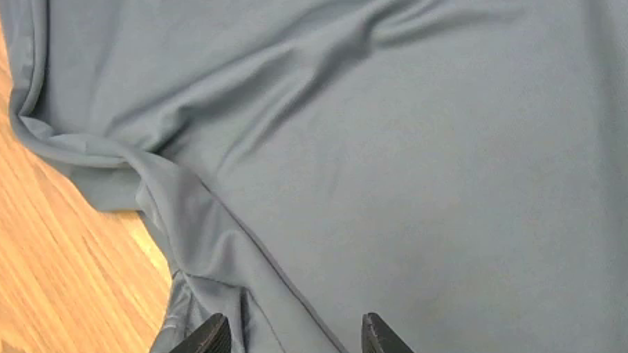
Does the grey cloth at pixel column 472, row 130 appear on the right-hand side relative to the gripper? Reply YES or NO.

YES

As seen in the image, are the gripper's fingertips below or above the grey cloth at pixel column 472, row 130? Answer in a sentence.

The gripper's fingertips appear below the grey cloth at pixel column 472, row 130 in the image.

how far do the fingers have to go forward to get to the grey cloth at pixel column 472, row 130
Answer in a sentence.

The grey cloth at pixel column 472, row 130 lies ahead of the gripper tips, along the gripper axis, by 143 millimeters.

